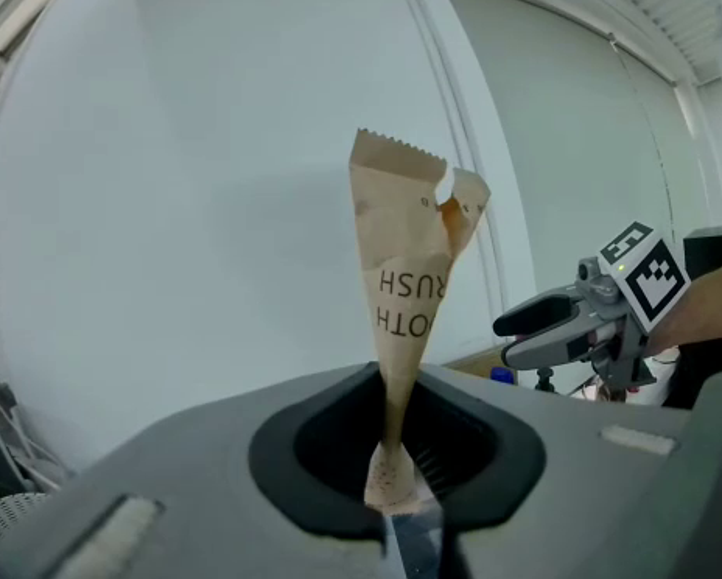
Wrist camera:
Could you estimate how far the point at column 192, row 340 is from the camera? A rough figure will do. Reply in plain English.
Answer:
It's about 458 mm away.
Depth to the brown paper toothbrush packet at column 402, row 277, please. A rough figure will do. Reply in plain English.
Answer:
It's about 76 mm away.
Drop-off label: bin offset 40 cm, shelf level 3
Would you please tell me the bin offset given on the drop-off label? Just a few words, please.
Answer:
40 cm
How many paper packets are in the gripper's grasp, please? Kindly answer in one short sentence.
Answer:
There is one paper packet in the gripper's grasp.
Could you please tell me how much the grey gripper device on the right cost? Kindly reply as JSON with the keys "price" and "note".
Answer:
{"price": null, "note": "The price can't be told from the photo."}
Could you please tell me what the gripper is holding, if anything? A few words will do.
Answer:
A torn brown paper toothbrush packet
